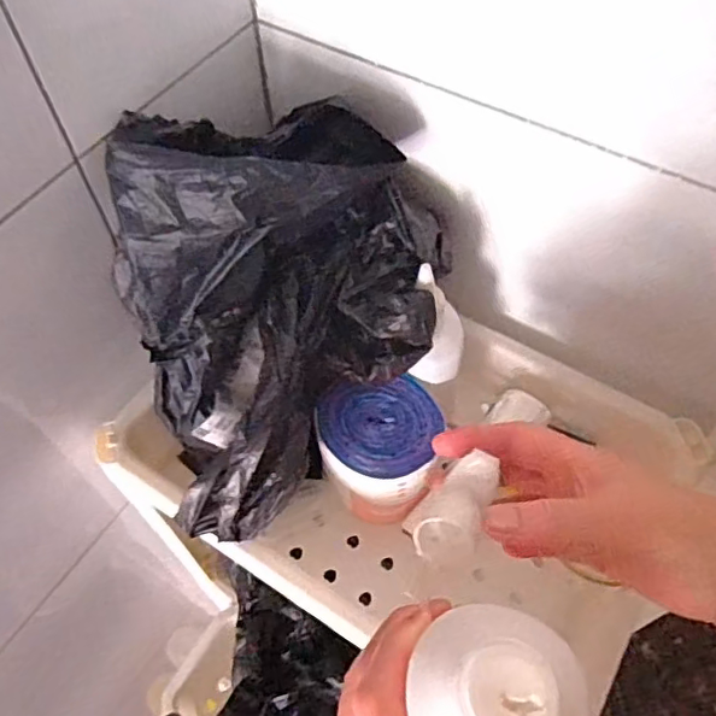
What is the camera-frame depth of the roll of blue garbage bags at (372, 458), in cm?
47.2
